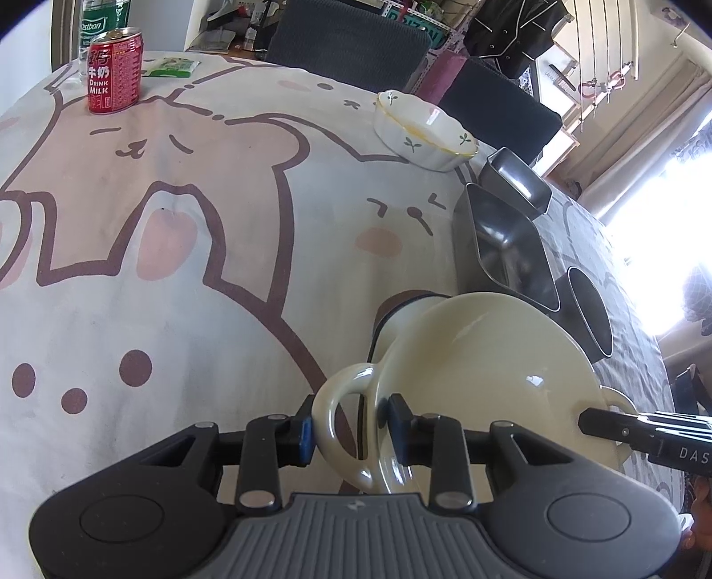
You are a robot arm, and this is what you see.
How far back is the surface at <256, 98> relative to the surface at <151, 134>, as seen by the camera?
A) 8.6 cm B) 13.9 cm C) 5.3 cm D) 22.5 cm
A
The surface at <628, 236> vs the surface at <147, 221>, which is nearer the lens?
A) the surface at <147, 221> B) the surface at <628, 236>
A
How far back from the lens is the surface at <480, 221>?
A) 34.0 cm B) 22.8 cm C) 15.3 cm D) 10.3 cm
A
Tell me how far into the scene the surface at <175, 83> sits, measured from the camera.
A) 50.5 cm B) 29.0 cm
B
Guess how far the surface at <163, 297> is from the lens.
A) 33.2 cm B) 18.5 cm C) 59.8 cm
B
